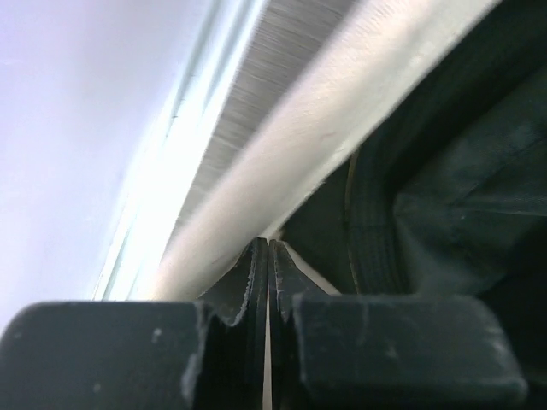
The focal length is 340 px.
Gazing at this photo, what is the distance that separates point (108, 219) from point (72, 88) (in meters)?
0.11

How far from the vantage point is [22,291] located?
26.1 cm

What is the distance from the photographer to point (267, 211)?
0.469 ft

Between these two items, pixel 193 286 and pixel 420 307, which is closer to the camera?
pixel 420 307

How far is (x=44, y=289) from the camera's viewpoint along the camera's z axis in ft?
0.90

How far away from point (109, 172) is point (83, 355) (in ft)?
0.83

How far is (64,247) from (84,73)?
0.466ft

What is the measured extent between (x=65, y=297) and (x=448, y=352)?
13.38 inches

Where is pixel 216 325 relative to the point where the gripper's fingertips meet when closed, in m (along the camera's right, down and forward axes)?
(-0.003, -0.004, -0.110)

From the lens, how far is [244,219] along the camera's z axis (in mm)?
139

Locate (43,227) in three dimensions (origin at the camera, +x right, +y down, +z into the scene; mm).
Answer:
(-173, 16, 248)

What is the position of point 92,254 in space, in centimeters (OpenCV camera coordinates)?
(-16.0, 4.2, 29.3)

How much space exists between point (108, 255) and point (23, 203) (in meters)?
0.09

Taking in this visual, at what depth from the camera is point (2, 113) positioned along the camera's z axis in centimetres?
20.6

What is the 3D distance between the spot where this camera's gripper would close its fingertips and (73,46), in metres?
0.17

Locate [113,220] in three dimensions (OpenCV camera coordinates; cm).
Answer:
(-13.5, 1.2, 28.0)

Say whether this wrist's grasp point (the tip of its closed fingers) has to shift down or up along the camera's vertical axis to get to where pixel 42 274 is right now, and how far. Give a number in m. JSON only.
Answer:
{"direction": "down", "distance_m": 0.037}

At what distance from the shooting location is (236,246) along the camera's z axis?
0.14 m

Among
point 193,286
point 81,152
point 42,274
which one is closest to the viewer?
point 193,286

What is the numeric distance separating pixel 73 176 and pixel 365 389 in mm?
271

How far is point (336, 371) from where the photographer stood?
0.100 ft

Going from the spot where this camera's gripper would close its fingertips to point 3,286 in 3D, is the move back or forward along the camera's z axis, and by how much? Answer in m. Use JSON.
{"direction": "forward", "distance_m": 0.093}

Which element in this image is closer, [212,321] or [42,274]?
[212,321]

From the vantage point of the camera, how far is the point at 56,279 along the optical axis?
0.28 meters

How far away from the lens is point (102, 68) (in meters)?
0.21

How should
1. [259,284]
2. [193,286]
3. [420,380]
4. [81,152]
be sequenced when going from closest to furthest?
[420,380] < [259,284] < [193,286] < [81,152]

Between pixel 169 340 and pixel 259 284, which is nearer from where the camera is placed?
pixel 169 340
